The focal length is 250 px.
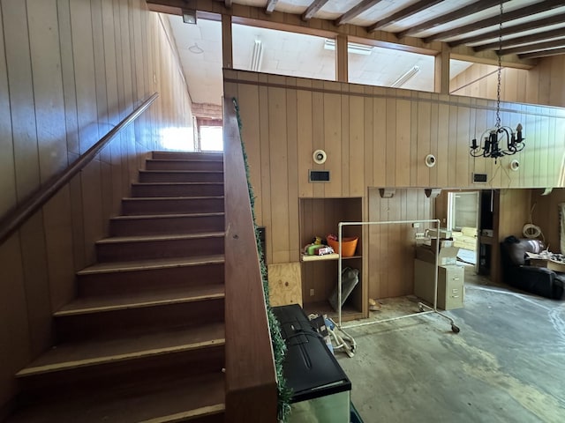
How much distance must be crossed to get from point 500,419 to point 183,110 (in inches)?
294

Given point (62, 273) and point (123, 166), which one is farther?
point (123, 166)

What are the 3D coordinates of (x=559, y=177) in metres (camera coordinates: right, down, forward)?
(5.24, -0.64, 4.73)

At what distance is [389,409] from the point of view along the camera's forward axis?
220 centimetres

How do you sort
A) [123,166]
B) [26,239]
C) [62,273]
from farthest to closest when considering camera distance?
[123,166], [62,273], [26,239]

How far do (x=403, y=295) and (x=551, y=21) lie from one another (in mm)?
4514

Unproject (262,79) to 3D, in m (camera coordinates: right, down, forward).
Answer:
(-0.25, -1.66, 3.15)

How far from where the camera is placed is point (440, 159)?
395cm

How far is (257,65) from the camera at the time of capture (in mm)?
5258

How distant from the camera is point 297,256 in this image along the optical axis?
3367 mm

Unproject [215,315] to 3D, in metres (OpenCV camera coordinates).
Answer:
(-0.42, 0.65, 1.57)

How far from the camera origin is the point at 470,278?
5477mm

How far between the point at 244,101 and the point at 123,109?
4.31 ft

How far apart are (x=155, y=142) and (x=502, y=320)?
5.75 meters

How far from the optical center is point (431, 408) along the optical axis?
219 cm

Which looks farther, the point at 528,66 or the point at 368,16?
the point at 528,66

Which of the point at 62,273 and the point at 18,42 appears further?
the point at 62,273

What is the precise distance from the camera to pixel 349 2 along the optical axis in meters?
3.21

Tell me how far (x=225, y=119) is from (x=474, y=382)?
3.42 m

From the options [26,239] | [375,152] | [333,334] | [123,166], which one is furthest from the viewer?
[375,152]

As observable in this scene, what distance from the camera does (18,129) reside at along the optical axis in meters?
1.21

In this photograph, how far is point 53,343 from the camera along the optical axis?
1.34m

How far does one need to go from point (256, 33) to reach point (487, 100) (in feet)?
13.4
